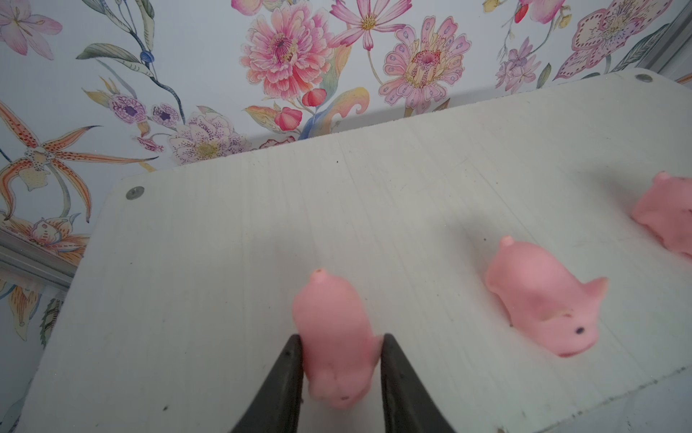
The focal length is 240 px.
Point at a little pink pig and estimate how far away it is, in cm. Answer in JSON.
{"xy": [551, 305], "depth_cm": 9.8}
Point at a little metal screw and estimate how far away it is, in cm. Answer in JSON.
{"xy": [135, 193], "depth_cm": 17.7}
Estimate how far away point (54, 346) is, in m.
0.120
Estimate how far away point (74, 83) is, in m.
0.284
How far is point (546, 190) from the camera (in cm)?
16.3
